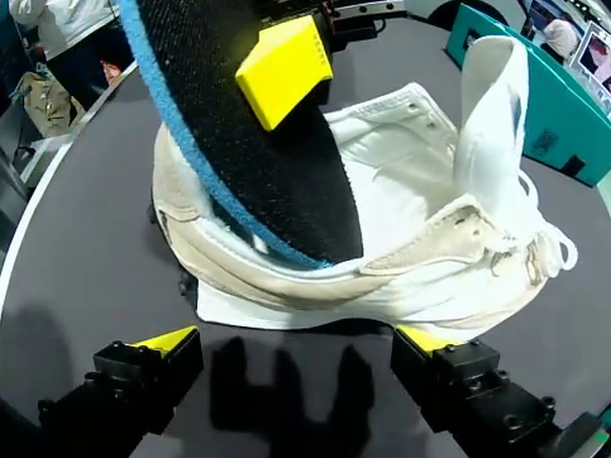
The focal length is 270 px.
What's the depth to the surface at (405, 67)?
36.7 centimeters
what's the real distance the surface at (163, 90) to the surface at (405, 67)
44.9 centimeters
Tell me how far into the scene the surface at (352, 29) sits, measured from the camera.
11.9 centimeters
